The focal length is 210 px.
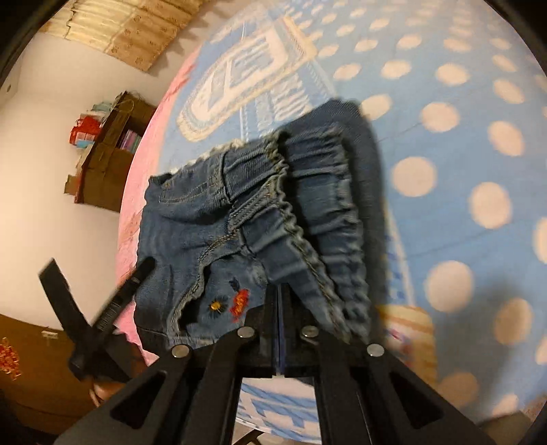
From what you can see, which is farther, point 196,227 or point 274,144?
point 196,227

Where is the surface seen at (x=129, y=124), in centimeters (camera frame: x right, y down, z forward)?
(-151.4, -114.7, 158.1)

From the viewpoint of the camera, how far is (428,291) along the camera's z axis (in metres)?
0.104

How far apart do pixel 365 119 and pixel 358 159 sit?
51 mm

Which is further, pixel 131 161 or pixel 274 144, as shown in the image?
pixel 131 161

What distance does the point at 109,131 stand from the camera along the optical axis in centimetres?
132.4

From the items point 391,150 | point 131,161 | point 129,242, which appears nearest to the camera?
point 391,150

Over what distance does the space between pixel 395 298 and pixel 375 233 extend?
0.047 meters

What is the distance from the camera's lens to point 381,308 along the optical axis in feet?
0.397

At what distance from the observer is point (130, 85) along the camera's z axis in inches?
56.26

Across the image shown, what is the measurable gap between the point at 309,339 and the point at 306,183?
100 millimetres

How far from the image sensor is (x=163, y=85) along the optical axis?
159.1 cm

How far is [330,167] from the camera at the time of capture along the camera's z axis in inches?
5.22

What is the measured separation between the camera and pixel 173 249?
7.47 inches

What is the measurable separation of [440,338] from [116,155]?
2.104m

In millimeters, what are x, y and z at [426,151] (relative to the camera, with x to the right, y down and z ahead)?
(112, -61, 116)

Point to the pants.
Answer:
[212, 219]

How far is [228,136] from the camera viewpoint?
271 millimetres
